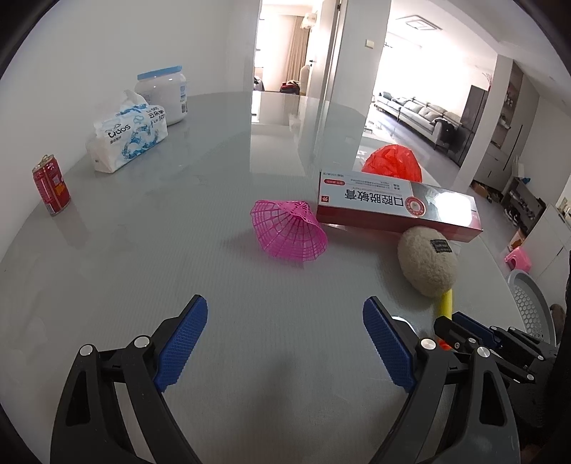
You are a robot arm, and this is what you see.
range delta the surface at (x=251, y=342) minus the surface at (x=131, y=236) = -5.3 centimetres
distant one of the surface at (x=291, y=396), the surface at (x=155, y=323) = the surface at (x=155, y=323)
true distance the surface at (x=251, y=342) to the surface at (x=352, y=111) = 90.5 centimetres
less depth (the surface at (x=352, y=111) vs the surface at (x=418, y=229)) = the surface at (x=418, y=229)
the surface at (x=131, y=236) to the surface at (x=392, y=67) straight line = 718.9 centimetres
